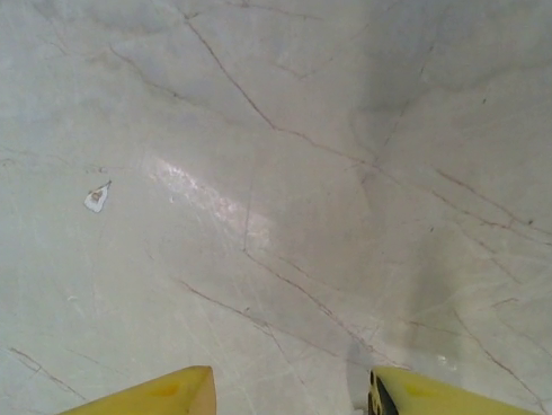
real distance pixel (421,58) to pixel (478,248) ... 1.6 in.
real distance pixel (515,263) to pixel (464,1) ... 2.0 in.
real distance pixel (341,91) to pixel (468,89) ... 1.0 in.
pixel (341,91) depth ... 3.6 in.
